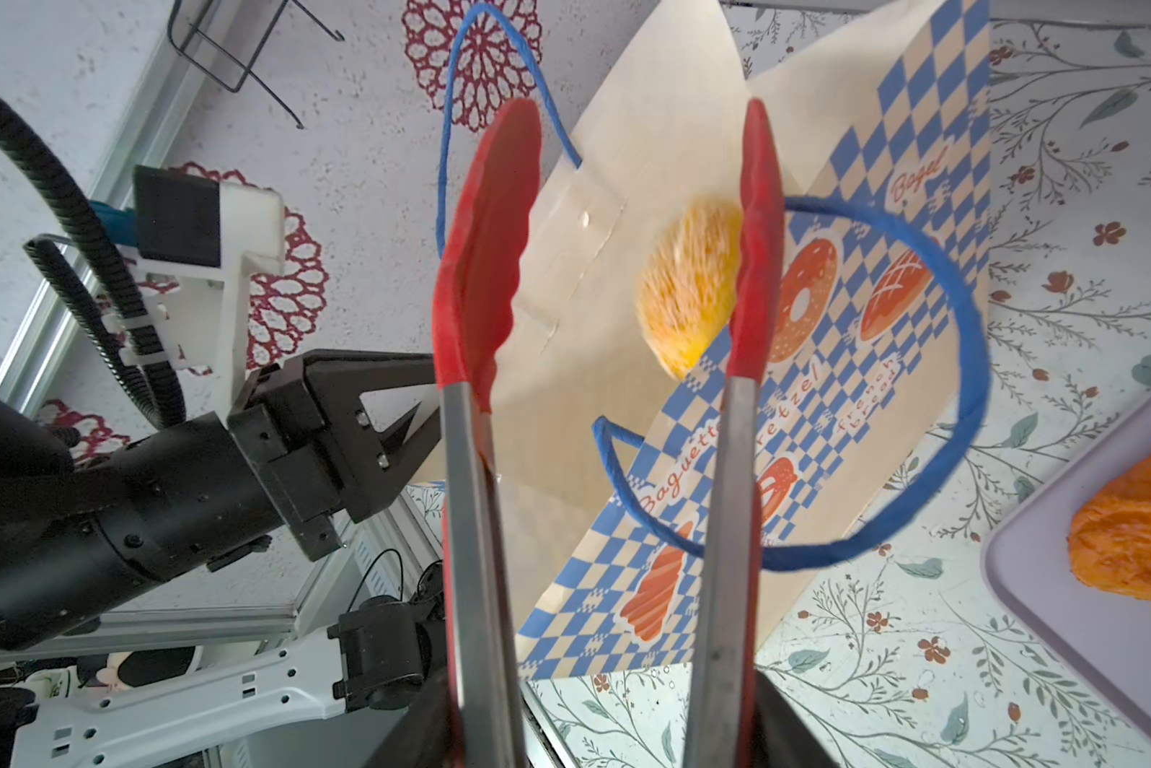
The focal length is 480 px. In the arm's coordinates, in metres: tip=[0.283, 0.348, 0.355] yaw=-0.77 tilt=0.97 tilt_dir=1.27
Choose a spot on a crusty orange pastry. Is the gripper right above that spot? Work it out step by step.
Crusty orange pastry: pixel (1137, 533)
Where the gripper would land: (597, 698)
Error right in the picture ≈ 0.159 m
Error up in the picture ≈ 0.053 m
Picture right, in the arm's axes = (cos(yaw), sin(yaw)) = (cos(-0.77), sin(-0.77)) = (0.718, -0.696)
Picture up, in the arm's axes = (-sin(yaw), cos(yaw)) = (0.696, 0.718)
Move = error right × picture right + error up × picture up = 0.159 × (0.718, -0.696) + 0.053 × (0.696, 0.718) = (0.151, -0.073) m
Goal = tip + move = (0.283, 0.348) + (0.151, -0.073) = (0.434, 0.275) m
Distance to move = √(0.151² + (-0.073)²) = 0.168 m
Lined up (within 0.02 m)? 0.168 ≥ 0.02, so no
